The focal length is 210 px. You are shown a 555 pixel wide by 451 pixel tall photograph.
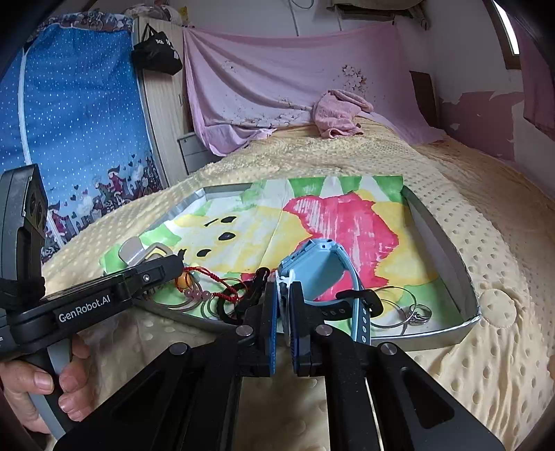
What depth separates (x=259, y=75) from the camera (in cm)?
123.0

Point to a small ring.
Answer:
(421, 314)

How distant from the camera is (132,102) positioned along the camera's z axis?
793mm

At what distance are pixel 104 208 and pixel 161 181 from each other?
513 mm

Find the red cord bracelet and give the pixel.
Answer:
(208,281)

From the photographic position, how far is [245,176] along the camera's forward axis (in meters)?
0.475

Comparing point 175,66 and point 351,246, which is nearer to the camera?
point 351,246

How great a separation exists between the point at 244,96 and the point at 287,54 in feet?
1.581

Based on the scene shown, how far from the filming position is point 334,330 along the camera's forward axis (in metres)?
0.077

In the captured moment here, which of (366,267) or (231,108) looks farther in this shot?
(231,108)

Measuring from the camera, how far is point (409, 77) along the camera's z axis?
1021mm

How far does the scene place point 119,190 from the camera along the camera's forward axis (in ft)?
2.607

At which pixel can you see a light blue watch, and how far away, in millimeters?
(319, 264), 147 millimeters

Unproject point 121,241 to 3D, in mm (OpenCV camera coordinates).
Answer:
(-257, 13, 278)

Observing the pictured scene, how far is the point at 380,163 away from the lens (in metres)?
0.473

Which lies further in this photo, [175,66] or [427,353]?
[175,66]

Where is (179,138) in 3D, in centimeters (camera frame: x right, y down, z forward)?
(-69.7, -66.9, 126.9)

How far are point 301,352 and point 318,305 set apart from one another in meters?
0.045

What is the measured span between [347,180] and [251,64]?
4.954 ft

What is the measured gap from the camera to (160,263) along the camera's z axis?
0.469 feet

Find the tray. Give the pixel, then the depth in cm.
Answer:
(434, 335), 9.4 cm
